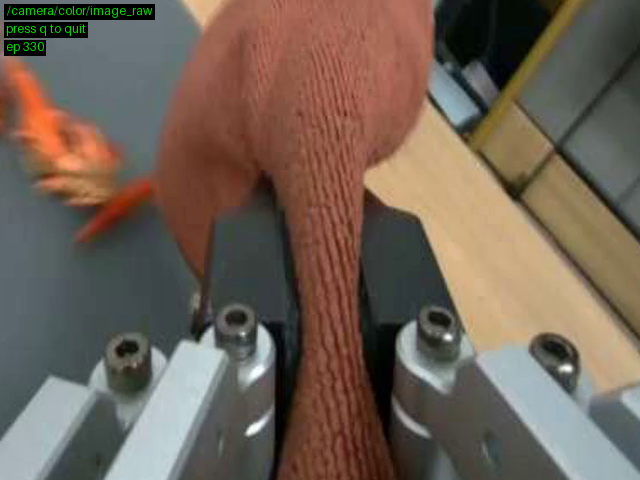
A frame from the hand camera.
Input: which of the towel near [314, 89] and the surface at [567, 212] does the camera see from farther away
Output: surface at [567, 212]
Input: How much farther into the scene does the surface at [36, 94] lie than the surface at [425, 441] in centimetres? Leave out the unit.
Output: 21.8
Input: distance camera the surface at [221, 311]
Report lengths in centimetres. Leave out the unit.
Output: 9.4
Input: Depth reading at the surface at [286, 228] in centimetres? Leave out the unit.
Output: 11.6
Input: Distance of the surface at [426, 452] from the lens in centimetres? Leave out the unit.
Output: 9.2
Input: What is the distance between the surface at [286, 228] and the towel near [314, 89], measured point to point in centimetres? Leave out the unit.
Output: 2.6
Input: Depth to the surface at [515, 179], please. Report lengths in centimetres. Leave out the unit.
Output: 263.7
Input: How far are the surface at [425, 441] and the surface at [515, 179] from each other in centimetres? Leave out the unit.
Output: 270.1
